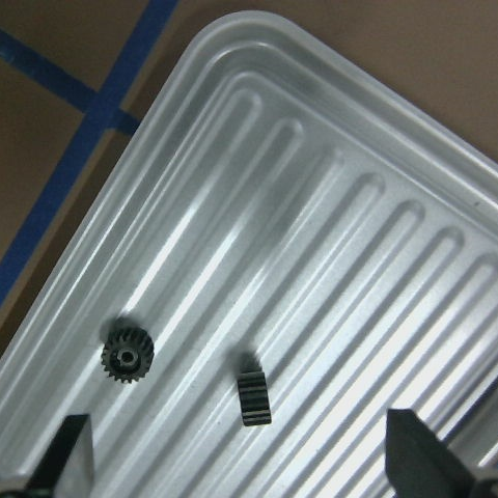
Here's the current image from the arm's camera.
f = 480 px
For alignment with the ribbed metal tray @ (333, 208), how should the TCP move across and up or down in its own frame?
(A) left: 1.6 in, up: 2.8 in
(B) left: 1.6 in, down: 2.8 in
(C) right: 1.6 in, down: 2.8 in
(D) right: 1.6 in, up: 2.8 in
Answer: (D)
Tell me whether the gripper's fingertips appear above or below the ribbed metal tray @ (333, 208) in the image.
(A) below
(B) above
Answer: (A)
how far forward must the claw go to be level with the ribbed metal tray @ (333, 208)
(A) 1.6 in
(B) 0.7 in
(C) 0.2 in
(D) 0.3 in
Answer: (A)
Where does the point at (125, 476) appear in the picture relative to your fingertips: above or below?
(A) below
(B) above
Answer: (A)
